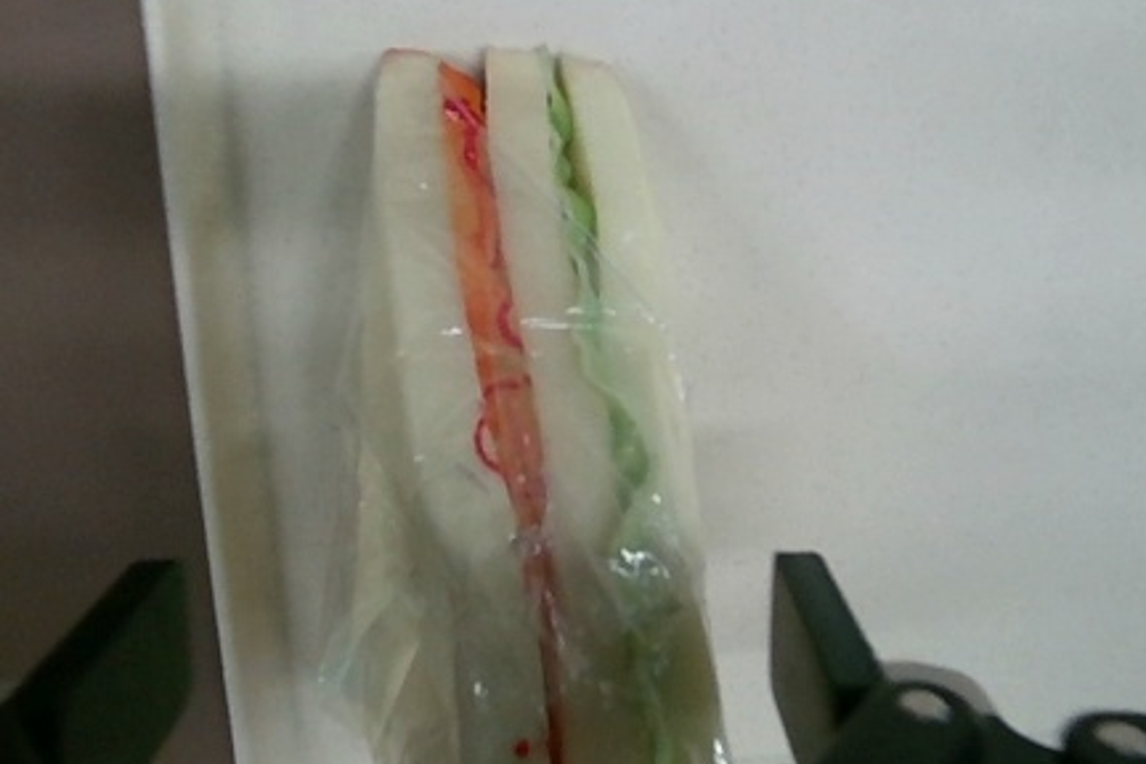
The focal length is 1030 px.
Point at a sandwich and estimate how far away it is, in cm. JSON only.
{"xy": [529, 675], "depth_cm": 14.4}
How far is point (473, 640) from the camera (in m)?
0.146
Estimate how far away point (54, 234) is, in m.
0.213
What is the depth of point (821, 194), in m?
0.228
